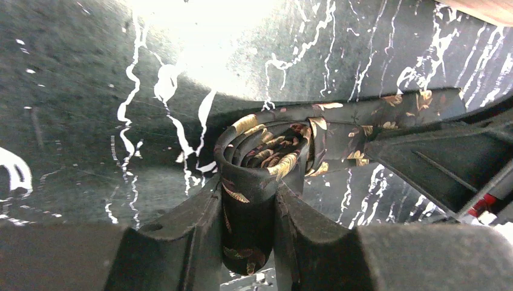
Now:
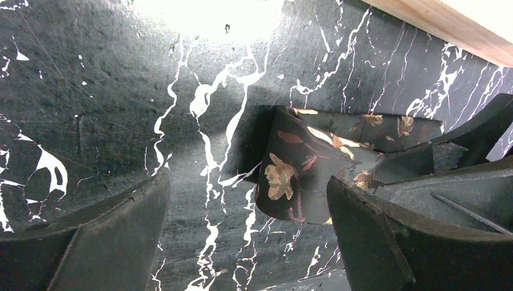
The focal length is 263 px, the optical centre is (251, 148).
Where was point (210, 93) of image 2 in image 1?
[176, 74]
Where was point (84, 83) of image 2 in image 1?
[30, 71]
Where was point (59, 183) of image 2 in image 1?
[21, 180]
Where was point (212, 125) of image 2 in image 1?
[182, 108]
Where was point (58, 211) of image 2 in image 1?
[25, 210]
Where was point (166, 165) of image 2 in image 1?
[137, 154]
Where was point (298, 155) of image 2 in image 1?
moved
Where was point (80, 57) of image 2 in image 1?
[21, 42]
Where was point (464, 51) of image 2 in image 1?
[458, 12]
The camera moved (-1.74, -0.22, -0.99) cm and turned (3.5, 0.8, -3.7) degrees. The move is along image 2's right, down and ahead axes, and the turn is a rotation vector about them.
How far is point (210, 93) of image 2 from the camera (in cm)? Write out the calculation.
In image 1: (176, 74)
Lens distortion: small
Corrected for the turn = (176, 74) rotated by (-3.5, -0.8, 3.7) degrees = (178, 86)
Parallax in x = 178 - 210 = -32 px
Pixels from centre = 178 - 251 = -73 px
Depth = (focal length * move right - pixels from centre * move ahead) / parallax = (263 * (-1.74) - (-73) * (-0.99)) / (-32) = (-457.62 - 72.27) / (-32) = -529.89 / (-32) = 16.6 cm
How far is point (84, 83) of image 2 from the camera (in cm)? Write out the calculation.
In image 1: (30, 71)
Lens distortion: small
Corrected for the turn = (30, 71) rotated by (-3.5, -0.8, 3.7) degrees = (33, 73)
Parallax in x = 33 - 84 = -51 px
Pixels from centre = 33 - 251 = -218 px
Depth = (focal length * move right - pixels from centre * move ahead) / parallax = (263 * (-1.74) - (-218) * (-0.99)) / (-51) = (-457.62 - 215.82) / (-51) = -673.44 / (-51) = 13.2 cm
